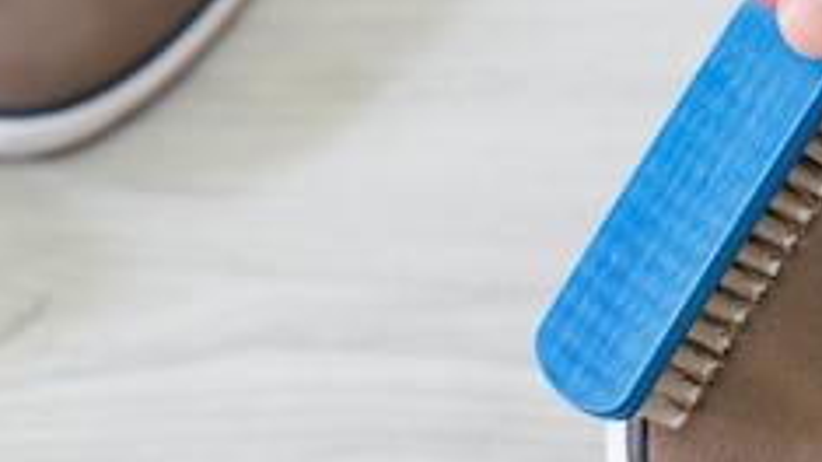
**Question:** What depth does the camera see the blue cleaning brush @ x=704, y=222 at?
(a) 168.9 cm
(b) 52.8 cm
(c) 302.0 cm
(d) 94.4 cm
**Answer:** (b) 52.8 cm

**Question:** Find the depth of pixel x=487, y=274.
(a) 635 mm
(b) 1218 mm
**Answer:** (a) 635 mm

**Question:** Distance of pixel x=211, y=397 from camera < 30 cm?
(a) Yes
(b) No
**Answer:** (b) No

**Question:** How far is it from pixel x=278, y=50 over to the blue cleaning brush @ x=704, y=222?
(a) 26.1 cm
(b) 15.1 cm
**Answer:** (b) 15.1 cm

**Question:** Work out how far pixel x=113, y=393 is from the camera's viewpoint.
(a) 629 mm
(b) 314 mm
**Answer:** (a) 629 mm

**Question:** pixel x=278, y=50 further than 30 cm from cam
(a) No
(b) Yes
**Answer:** (b) Yes

